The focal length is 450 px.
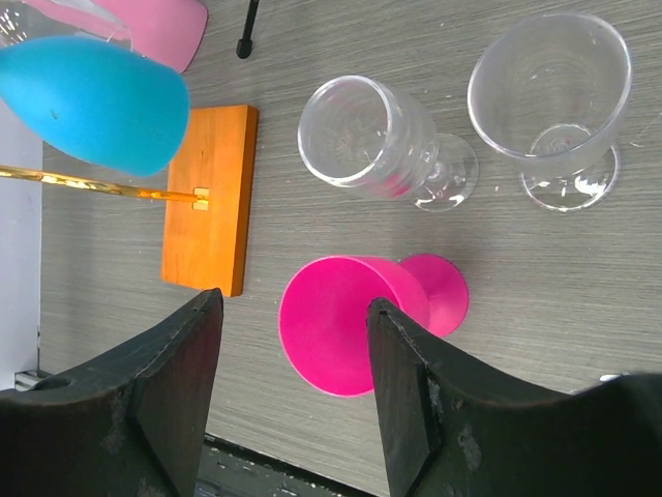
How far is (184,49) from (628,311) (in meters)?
0.527

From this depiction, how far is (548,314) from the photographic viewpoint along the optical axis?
0.358 meters

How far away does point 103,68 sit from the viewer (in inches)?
10.24

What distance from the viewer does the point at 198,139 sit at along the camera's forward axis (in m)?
0.518

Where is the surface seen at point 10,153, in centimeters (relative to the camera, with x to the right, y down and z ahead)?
(-57.3, -16.9, 75.7)

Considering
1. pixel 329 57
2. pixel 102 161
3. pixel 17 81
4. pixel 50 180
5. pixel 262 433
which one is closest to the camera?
pixel 17 81

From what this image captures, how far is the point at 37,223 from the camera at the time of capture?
30.82 inches

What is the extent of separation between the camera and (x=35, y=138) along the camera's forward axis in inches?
31.20

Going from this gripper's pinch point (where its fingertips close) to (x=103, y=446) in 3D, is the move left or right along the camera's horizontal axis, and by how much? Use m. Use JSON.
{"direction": "left", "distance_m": 0.017}

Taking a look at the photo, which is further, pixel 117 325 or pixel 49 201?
pixel 49 201

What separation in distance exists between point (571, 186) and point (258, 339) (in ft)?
1.112

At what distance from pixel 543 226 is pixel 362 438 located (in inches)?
10.06

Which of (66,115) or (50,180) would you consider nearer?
(66,115)

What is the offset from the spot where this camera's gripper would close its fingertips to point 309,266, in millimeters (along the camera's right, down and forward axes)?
(0, -6, 124)

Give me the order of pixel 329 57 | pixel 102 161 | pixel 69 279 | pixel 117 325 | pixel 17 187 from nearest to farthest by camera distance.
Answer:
pixel 102 161
pixel 329 57
pixel 117 325
pixel 69 279
pixel 17 187

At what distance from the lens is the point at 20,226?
772 mm

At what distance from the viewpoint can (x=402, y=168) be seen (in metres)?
0.255

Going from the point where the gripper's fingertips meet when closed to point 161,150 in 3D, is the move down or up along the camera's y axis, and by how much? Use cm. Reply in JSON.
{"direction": "up", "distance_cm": 8.5}

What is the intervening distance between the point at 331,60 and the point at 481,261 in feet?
0.810

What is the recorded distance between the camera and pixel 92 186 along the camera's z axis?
0.364 metres

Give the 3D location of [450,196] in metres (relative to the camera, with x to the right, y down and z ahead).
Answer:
(0.102, -0.045, 0.395)

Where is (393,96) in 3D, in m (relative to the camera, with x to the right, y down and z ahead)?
(0.032, -0.080, 0.238)

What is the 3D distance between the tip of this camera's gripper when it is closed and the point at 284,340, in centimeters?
13.8

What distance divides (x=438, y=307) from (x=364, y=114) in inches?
7.87

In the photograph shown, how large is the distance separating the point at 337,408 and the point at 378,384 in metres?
0.352

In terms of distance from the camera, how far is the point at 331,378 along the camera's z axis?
10.85 inches

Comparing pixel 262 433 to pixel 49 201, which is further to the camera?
pixel 49 201
